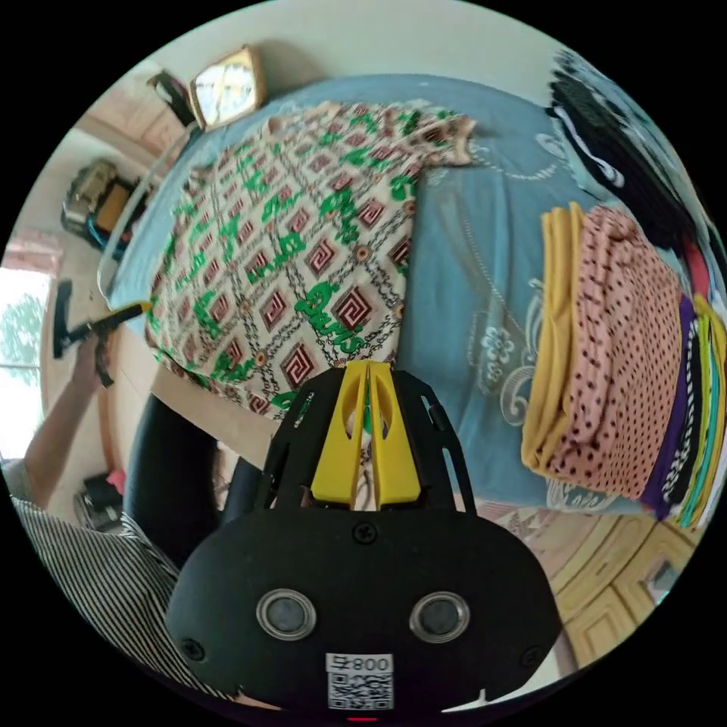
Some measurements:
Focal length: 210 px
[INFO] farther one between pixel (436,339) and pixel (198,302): pixel (198,302)
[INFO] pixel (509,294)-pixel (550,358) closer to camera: pixel (550,358)
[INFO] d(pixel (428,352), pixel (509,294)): 10.4 centimetres
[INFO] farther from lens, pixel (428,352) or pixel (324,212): pixel (324,212)
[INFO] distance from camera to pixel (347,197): 21.8 centimetres
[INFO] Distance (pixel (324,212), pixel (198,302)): 23.5 centimetres
